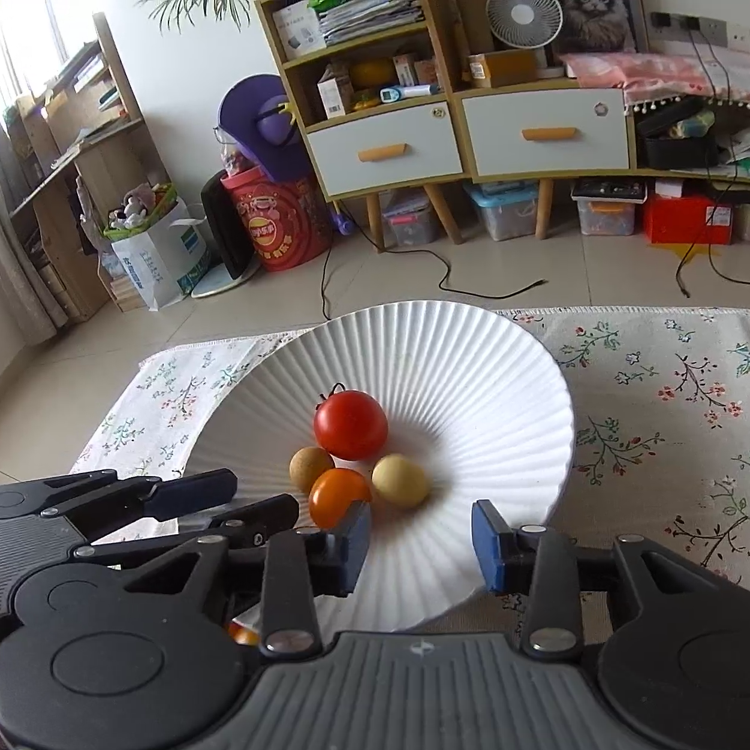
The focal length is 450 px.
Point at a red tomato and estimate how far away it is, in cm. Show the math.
Pixel: (349, 419)
Edges: (313, 425), (387, 425)
Size in the image = 387 − 313 = 74 px
Real size ≈ 4.0 cm
Distance = focal length × real size ÷ size in the image = 450 × 4.0 ÷ 74 = 24.3 cm
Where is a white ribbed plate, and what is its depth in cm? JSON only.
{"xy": [475, 401], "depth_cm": 23.8}
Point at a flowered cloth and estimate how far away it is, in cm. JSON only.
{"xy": [738, 439], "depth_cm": 20.4}
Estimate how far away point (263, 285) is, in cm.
127.3
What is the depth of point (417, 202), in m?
1.092
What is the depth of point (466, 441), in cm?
22.8
